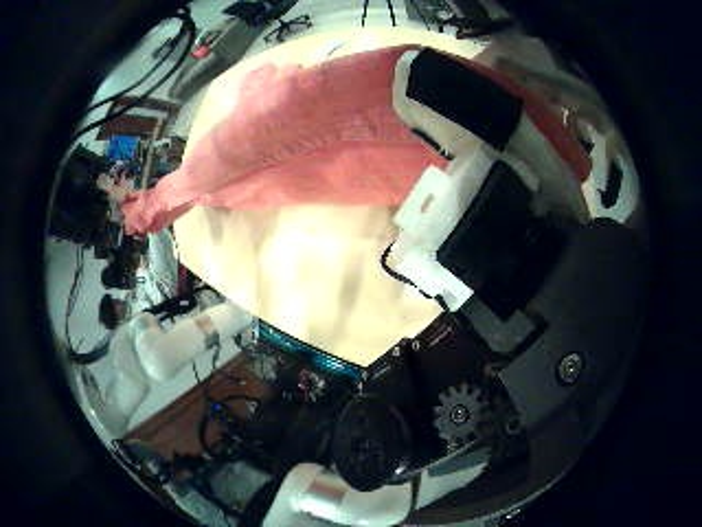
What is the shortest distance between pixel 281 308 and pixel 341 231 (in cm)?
20.7

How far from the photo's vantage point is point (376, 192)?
23.1 cm

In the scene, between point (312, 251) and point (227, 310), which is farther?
point (227, 310)

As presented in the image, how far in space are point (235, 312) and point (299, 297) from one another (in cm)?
22.8

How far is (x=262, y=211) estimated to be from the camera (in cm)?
30.3

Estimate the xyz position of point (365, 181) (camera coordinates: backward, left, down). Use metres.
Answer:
(-0.232, -0.029, -0.116)

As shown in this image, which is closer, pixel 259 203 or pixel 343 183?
pixel 343 183

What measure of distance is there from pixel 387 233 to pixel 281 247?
0.192m

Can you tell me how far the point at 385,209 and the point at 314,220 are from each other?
0.379 feet

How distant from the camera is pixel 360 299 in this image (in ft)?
0.885

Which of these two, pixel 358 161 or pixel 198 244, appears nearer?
pixel 358 161

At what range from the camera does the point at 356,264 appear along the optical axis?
26.2cm

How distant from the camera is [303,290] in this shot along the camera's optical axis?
0.302 meters

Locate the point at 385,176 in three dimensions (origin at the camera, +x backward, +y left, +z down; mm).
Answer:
(-222, -57, -120)

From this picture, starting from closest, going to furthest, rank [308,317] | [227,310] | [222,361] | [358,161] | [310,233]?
[358,161] → [310,233] → [308,317] → [227,310] → [222,361]

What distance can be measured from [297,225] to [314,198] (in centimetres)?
5.6

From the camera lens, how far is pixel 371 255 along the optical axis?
25.2 centimetres

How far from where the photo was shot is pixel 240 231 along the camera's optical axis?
1.085 ft

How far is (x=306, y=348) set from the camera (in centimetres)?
39.3

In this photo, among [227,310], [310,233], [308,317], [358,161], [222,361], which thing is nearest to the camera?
[358,161]

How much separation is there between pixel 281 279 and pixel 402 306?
22.8cm

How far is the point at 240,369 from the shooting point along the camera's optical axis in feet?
4.181

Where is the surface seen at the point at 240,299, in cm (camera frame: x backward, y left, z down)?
(-37.2, 27.0, 10.4)
